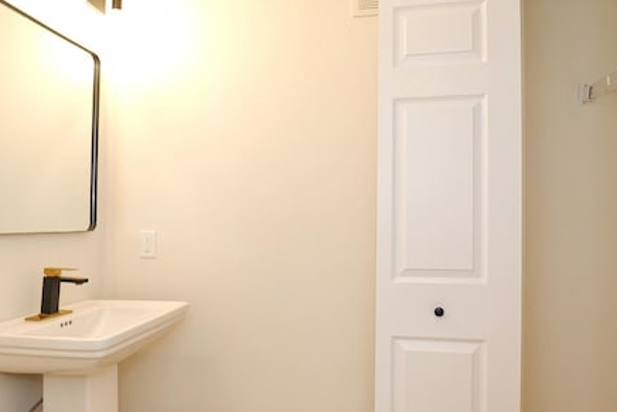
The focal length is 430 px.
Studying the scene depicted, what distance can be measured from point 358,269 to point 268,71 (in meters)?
1.02

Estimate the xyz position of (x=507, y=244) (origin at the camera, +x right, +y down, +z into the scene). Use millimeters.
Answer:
(702, 137, 1480)

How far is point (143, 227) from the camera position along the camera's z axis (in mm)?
2131

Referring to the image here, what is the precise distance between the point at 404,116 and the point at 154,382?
5.56ft

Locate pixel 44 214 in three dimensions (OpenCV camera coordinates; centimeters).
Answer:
(-105, 4, 173)

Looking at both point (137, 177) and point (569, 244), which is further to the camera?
point (137, 177)

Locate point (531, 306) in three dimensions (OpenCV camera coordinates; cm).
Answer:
(98, 45, 183)

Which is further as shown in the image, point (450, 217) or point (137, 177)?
point (137, 177)

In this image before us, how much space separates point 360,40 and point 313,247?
97 cm

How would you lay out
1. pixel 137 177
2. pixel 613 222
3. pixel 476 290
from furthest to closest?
pixel 137 177 > pixel 613 222 > pixel 476 290

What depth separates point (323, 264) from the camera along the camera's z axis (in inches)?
77.7

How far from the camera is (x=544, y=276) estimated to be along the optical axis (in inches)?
72.1

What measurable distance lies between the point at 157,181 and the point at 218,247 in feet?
1.46

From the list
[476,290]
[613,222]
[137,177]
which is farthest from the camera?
[137,177]

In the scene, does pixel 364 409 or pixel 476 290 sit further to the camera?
pixel 364 409

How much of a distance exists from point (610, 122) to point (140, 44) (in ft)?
7.20

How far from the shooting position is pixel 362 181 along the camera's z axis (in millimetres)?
1958

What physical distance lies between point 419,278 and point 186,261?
1135 millimetres

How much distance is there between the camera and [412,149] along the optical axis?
1.58 metres

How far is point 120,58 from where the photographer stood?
2.20 metres

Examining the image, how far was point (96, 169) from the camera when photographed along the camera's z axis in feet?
6.73

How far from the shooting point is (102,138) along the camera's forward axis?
215cm

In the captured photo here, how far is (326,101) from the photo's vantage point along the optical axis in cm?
200
